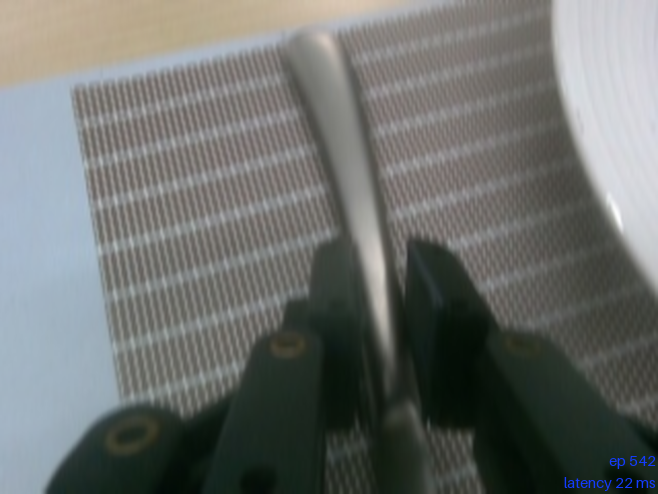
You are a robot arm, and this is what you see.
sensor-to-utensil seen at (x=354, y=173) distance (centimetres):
12
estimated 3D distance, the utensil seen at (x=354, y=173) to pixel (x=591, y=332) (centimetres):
7
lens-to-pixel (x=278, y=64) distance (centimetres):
13
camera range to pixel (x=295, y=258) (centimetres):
11
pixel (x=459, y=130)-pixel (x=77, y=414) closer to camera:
pixel (x=77, y=414)
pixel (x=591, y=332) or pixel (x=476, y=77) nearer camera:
pixel (x=591, y=332)
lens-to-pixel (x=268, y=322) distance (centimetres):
11
